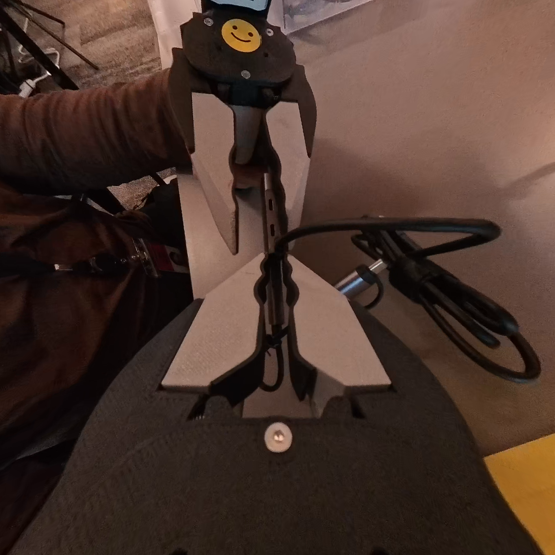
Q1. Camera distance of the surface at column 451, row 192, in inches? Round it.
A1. 9 in

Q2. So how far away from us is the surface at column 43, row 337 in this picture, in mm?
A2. 252 mm

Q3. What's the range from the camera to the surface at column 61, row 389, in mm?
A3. 253 mm

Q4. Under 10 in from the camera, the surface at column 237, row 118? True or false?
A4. true

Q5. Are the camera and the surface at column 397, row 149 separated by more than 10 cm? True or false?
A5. true

